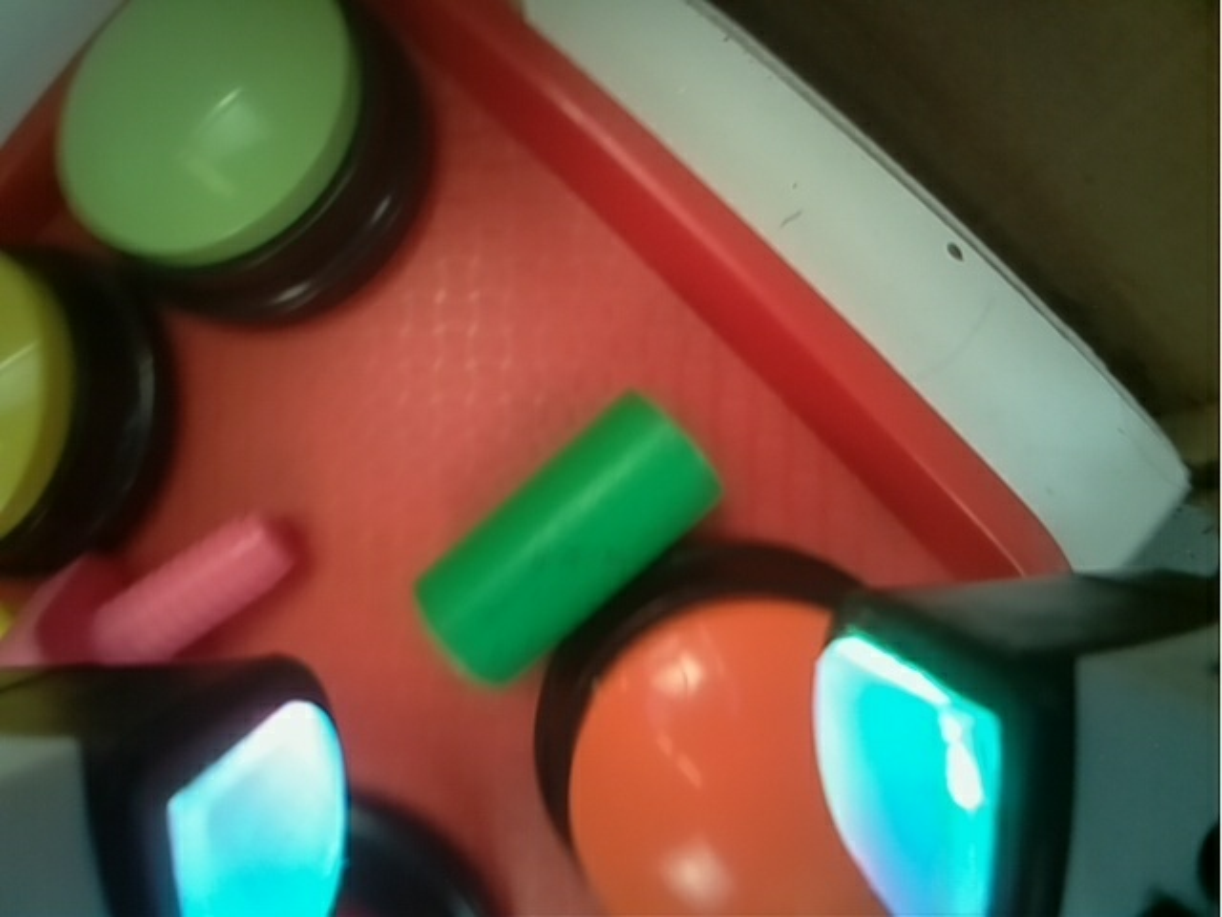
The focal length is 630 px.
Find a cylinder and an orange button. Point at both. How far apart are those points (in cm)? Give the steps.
Cylinder: at (566, 533), depth: about 11.8 cm
Orange button: at (707, 763), depth: about 11.0 cm
Offset in the image plane: about 4.7 cm
Depth offset = 11.8 - 11.0 = 0.8 cm
Total distance = sqrt(offset in the image plane^2 + depth offset^2) = sqrt(4.7^2 + 0.8^2) = 4.8 cm
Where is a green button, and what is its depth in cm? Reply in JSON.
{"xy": [209, 128], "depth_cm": 12.2}
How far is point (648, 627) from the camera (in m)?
0.117
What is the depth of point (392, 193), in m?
0.142
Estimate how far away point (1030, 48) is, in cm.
11.7
